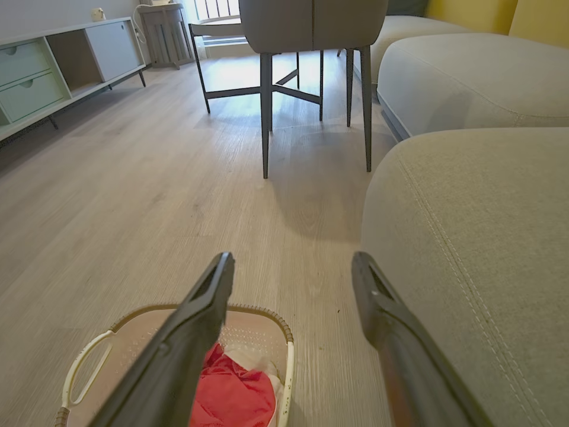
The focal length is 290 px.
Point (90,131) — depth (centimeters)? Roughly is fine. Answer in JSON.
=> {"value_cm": 173}
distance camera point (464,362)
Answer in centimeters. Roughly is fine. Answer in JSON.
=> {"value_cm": 25}
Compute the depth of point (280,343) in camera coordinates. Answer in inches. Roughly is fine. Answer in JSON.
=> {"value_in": 18}
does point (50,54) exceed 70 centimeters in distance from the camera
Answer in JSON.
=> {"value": true}
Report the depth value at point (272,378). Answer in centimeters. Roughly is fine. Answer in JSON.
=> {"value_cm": 47}
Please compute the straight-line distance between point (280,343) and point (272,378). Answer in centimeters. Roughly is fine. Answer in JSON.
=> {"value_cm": 6}
